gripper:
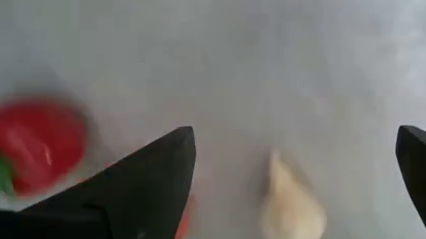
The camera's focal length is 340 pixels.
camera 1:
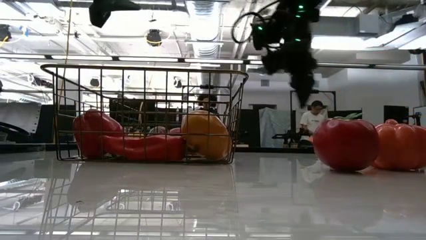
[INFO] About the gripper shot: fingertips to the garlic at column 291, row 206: 13.1 centimetres
